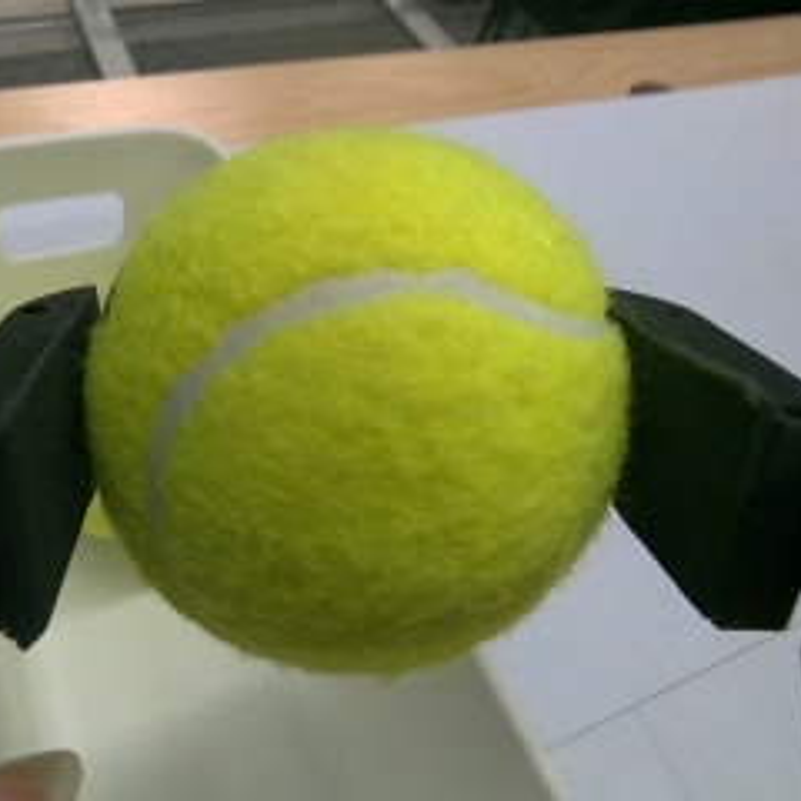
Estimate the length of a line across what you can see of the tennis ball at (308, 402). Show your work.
Physical size ≈ 6.7 cm
Endpoints: (88, 402), (625, 402)
Apparent size = 625 − 88 = 537 px
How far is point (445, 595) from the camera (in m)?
0.079
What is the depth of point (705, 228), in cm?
39.4
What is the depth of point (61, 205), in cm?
32.8
